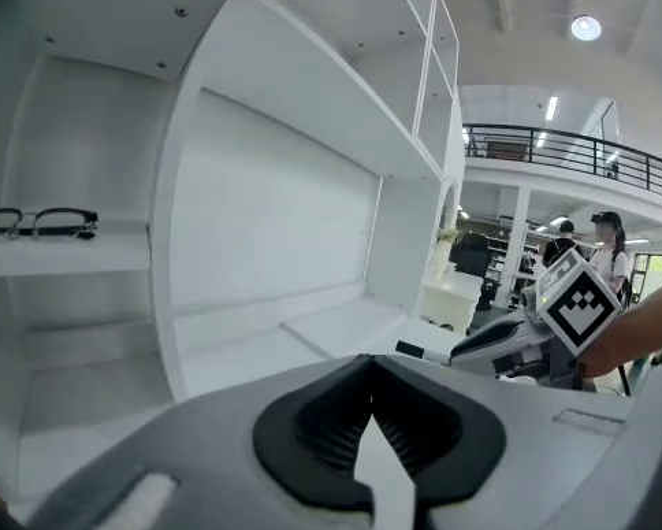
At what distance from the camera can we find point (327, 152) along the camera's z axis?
54.7cm

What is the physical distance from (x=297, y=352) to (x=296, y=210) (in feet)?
1.146

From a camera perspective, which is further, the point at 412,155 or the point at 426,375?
the point at 412,155

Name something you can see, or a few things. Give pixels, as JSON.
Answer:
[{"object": "side shelf", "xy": [56, 255]}]

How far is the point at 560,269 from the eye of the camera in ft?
0.437

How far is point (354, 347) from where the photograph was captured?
48.9cm

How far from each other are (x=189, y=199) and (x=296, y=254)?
0.966ft

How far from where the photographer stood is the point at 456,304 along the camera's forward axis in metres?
1.138

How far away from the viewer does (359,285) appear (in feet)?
2.668

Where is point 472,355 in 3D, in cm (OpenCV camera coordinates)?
(15.9, 10.8, 19.4)

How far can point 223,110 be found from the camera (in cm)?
32.9

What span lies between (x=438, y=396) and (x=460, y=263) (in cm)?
269.0

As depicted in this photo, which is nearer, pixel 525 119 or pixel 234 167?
pixel 234 167

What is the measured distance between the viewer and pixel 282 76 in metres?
0.242

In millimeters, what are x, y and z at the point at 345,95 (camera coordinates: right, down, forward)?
(13, -268, 270)

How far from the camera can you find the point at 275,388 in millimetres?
78

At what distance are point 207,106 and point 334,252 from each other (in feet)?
1.706

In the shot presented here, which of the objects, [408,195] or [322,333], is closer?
[322,333]
